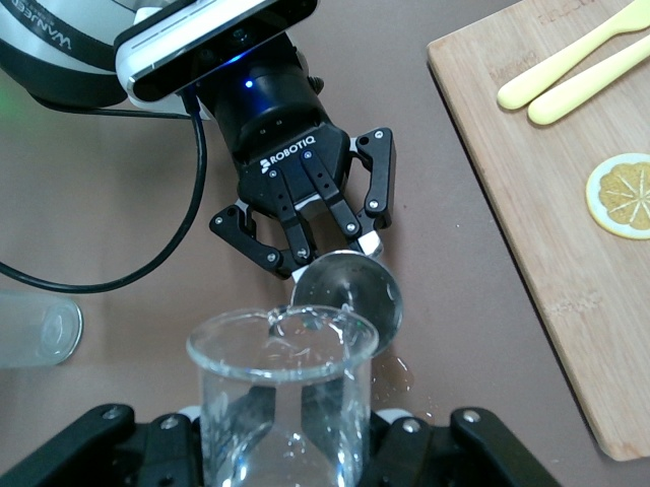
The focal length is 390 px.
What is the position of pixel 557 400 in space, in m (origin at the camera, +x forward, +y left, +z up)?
(0.259, -0.153, -0.103)

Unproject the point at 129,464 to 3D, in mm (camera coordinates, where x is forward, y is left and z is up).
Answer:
(96, 49, -54)

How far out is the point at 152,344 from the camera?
0.371 m

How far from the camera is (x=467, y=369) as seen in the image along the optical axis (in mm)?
281

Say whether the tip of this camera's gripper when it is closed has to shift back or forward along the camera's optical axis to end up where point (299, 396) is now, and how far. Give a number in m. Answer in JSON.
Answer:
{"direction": "back", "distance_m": 0.053}

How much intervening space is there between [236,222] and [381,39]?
0.245 meters

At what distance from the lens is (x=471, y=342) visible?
0.932 feet

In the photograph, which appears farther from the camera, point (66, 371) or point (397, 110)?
point (66, 371)

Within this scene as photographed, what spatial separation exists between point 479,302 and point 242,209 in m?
0.183

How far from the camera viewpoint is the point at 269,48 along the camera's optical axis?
0.231m

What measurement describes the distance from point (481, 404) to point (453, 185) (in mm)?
165

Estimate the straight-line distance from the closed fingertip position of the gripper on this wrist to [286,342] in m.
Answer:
0.021

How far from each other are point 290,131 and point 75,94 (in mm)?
167

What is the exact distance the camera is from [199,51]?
0.202 metres

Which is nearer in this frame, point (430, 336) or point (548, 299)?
point (548, 299)

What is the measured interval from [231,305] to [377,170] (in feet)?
0.653

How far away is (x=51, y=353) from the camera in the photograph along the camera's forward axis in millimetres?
381

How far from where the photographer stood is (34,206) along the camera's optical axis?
1.539ft

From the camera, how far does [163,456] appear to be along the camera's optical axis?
0.092 metres

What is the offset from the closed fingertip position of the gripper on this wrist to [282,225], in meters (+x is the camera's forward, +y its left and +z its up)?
(0.058, 0.014, 0.071)

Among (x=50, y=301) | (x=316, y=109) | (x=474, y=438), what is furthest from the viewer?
(x=50, y=301)

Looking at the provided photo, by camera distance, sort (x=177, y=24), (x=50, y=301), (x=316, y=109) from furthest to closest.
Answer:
(x=50, y=301), (x=316, y=109), (x=177, y=24)

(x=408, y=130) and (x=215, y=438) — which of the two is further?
(x=408, y=130)

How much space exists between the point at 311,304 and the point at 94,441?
4.46 inches

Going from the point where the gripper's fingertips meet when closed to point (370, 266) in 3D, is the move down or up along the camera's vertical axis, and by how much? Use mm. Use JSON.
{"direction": "up", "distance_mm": 50}

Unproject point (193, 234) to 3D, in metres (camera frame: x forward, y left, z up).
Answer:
(0.384, 0.131, 0.010)

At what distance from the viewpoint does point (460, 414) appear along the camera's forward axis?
0.108 m
